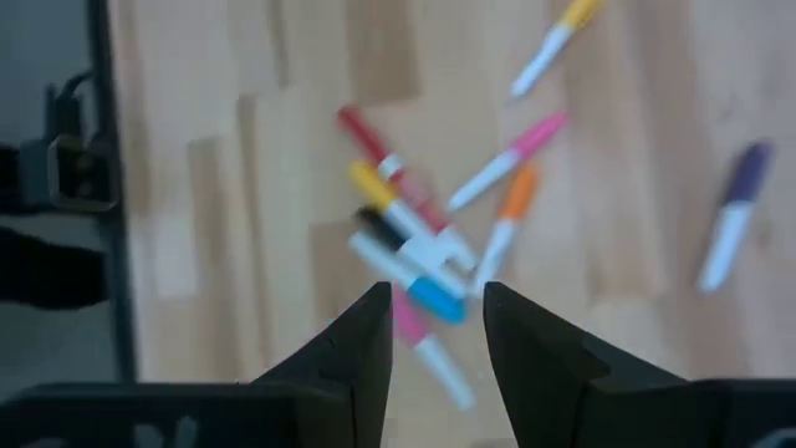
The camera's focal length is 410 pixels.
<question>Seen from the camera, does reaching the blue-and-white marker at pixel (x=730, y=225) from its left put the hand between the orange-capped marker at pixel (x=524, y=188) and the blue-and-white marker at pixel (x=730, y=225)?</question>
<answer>yes</answer>
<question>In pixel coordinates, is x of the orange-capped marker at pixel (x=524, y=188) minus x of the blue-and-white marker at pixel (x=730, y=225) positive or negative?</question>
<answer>negative</answer>
